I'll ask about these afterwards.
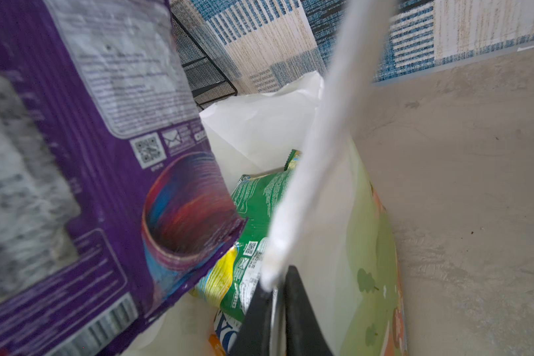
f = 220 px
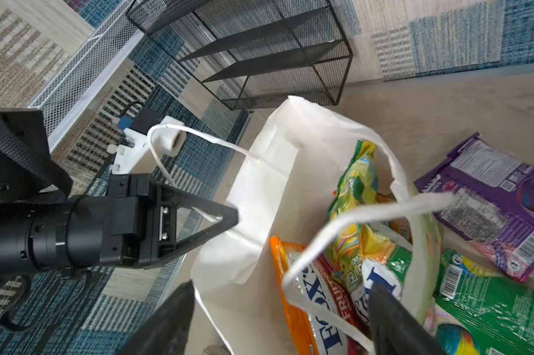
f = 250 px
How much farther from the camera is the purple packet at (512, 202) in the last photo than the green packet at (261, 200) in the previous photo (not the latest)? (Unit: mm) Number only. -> 90
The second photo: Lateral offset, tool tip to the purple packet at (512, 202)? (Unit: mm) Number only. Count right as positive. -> 287
